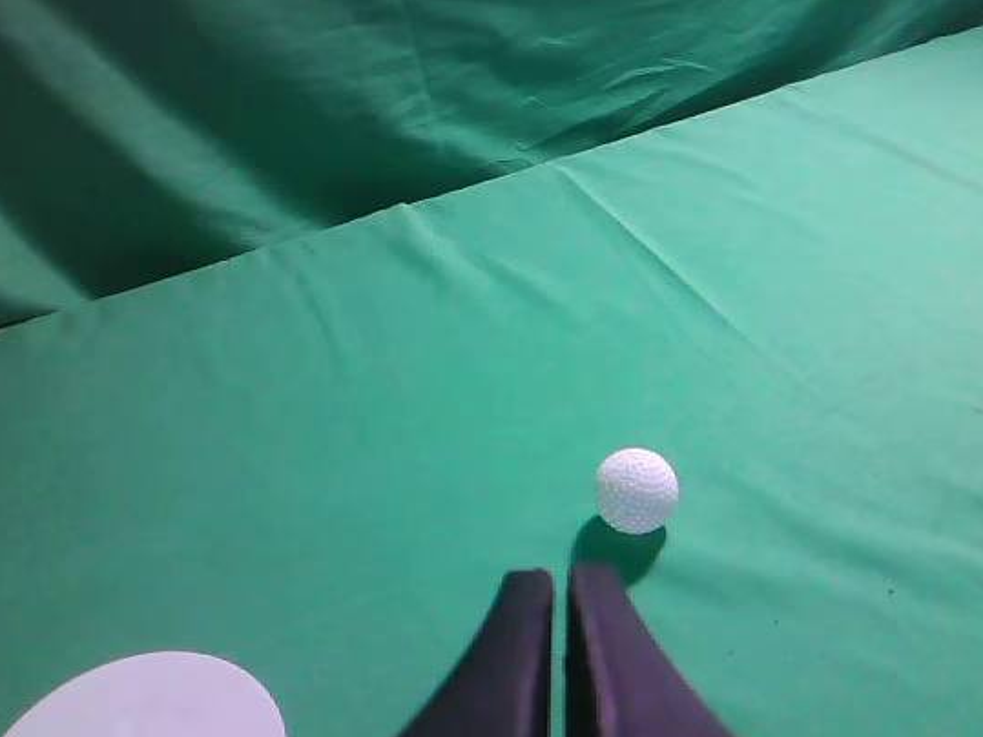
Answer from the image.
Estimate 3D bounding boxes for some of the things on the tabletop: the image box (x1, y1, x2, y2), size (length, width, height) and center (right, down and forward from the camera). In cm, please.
white ball: [596, 449, 678, 535], [3.6, 2.7, 3.9], [6.9, 6.3, 41.6] cm

